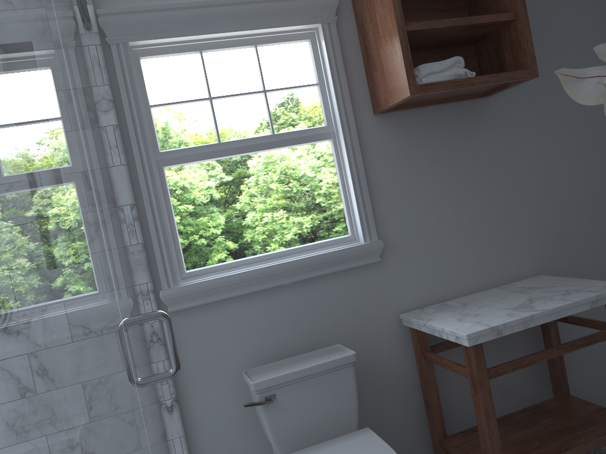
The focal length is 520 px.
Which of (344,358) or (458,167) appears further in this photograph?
(458,167)

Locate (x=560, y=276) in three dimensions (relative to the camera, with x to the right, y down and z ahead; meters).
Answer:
(1.27, 0.25, 2.58)

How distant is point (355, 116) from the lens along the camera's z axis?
2443 millimetres

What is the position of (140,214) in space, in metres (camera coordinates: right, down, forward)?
(-0.67, -0.05, 2.16)

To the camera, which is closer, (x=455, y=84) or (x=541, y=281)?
(x=455, y=84)

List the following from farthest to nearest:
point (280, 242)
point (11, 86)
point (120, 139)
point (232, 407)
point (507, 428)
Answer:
point (280, 242)
point (507, 428)
point (232, 407)
point (120, 139)
point (11, 86)

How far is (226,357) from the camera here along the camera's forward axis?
7.39 feet

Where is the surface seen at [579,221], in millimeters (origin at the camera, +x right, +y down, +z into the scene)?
(1478, -30, 2804)

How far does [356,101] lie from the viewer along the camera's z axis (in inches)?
96.3

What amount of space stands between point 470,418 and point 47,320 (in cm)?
199

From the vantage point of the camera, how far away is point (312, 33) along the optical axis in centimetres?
246

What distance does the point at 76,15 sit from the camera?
1708 millimetres

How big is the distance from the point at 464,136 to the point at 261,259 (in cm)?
119

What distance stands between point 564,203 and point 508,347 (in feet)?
2.69

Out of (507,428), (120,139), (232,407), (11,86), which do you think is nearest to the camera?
(11,86)

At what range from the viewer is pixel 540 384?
8.90 ft

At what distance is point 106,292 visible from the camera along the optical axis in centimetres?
121

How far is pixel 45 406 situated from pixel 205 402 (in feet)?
2.47

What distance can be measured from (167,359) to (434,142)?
5.20 ft

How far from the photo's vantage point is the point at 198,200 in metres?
14.5

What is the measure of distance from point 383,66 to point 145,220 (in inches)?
47.7

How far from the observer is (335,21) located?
2.39 m

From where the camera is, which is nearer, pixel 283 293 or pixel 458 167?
pixel 283 293
